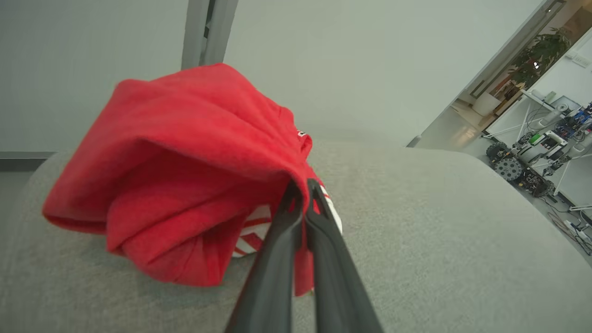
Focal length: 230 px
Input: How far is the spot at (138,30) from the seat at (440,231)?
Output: My estimate is 22.7 inches.
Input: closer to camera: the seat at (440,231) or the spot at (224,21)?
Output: Closer: the seat at (440,231)
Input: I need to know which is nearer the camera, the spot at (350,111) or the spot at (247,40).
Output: It's the spot at (247,40).
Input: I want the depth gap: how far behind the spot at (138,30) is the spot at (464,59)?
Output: By about 16.4 inches.
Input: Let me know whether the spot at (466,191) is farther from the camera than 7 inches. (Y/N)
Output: Y.
